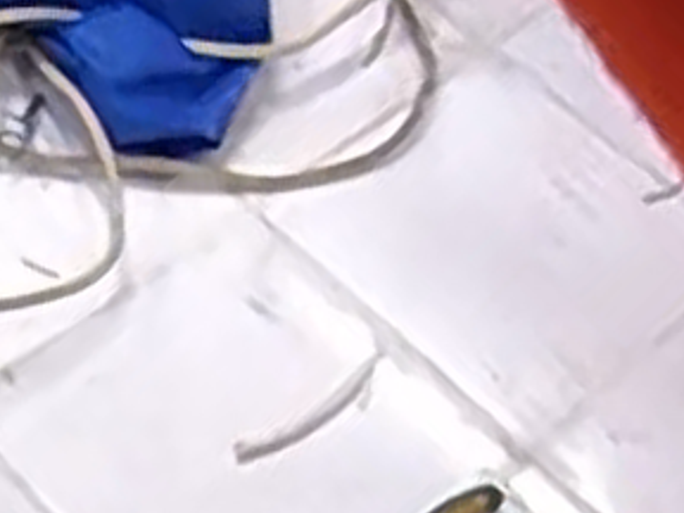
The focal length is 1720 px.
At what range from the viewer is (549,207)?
145.6 centimetres

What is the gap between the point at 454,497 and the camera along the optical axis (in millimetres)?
1263

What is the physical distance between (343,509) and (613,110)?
1.409 feet

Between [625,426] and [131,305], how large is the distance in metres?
0.388

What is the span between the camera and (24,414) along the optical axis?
4.116 ft

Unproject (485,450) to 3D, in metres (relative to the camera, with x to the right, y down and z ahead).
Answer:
(0.106, 0.144, 1.305)

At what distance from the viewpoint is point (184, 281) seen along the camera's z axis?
135.8 centimetres

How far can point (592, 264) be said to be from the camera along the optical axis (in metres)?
1.427

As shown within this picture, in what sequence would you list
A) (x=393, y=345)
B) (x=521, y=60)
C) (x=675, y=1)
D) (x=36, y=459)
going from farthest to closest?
1. (x=521, y=60)
2. (x=393, y=345)
3. (x=36, y=459)
4. (x=675, y=1)

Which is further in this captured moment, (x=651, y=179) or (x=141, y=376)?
(x=651, y=179)

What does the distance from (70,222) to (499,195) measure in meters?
0.366

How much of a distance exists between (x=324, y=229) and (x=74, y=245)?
0.208 m

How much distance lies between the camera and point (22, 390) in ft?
4.165

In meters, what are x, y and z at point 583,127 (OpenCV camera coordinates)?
(0.203, -0.110, 1.472)

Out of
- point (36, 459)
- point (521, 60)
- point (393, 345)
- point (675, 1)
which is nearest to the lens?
point (675, 1)

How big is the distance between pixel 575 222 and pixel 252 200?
10.53 inches

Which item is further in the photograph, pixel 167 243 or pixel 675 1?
pixel 167 243

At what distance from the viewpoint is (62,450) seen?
125.2cm

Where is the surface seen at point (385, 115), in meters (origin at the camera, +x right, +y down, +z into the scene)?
(0.038, -0.122, 1.487)

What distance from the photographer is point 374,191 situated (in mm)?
1457

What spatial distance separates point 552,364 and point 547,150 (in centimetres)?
20.8

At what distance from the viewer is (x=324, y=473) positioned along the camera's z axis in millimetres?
1269

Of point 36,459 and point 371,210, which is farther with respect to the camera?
point 371,210
